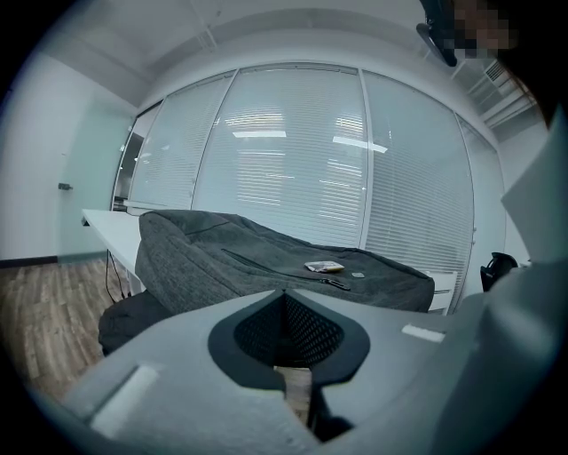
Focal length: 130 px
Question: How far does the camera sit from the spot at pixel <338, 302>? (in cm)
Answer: ~7.7cm

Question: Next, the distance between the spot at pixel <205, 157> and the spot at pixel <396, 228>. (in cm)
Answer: ~134.7cm

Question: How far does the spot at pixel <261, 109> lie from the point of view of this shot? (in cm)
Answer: ~78.2cm

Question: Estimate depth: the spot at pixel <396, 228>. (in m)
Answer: ~0.654m

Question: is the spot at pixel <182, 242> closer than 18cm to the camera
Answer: yes

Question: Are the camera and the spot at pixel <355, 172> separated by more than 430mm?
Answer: yes

